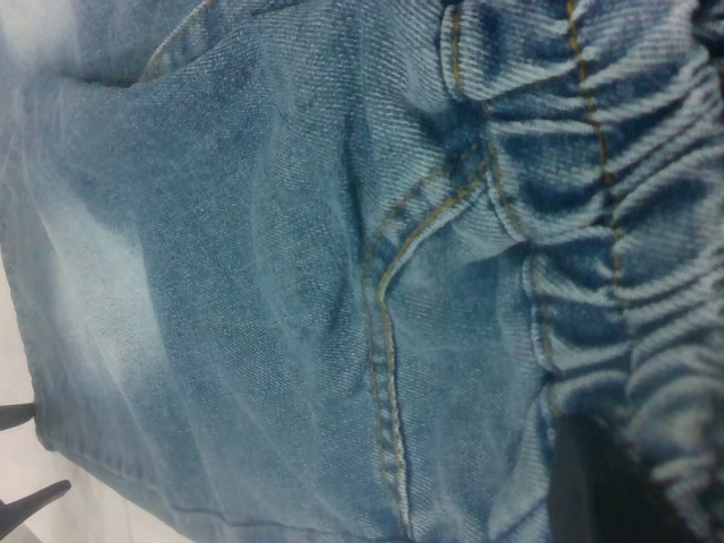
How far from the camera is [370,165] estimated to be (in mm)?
141

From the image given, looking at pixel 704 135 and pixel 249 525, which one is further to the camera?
pixel 249 525

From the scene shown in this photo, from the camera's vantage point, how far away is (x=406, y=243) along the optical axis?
138mm

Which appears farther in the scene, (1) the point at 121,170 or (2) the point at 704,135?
(1) the point at 121,170

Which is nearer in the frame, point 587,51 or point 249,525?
point 587,51

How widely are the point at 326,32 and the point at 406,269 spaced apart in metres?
0.050

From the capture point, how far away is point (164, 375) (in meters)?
0.277

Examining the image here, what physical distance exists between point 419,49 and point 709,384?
7.1cm

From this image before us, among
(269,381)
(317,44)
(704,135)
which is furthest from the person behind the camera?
(269,381)

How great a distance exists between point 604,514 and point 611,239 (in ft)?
0.132

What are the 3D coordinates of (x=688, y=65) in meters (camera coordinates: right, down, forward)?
(0.045, -0.029, 0.093)

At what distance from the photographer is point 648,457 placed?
0.370 ft

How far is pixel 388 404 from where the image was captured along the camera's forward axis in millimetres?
170

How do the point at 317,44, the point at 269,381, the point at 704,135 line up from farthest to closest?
the point at 269,381 > the point at 317,44 > the point at 704,135

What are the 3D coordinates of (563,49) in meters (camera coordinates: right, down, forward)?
(0.031, -0.034, 0.102)

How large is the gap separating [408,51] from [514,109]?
0.90 inches

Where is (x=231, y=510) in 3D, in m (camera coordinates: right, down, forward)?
(-0.047, 0.087, 0.259)

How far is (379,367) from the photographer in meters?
0.168

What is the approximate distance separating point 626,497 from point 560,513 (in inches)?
0.94

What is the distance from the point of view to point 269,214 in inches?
7.32

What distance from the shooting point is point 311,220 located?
171mm

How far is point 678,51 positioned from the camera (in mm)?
93
